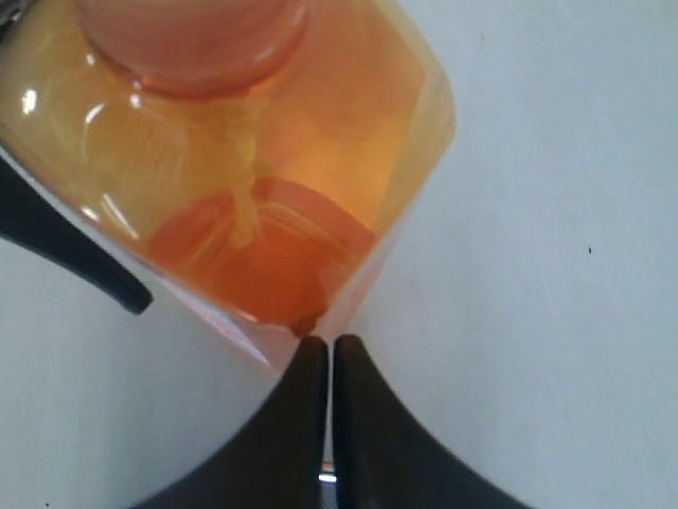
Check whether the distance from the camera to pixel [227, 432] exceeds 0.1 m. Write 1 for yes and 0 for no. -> 1
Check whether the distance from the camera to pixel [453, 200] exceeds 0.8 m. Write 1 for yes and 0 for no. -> 0
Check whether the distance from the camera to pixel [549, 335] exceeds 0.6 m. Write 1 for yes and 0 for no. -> 0
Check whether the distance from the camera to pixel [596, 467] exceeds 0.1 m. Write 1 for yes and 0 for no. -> 1
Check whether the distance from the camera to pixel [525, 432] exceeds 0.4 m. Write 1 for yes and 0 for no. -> 0
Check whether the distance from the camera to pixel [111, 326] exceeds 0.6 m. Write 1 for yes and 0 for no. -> 0
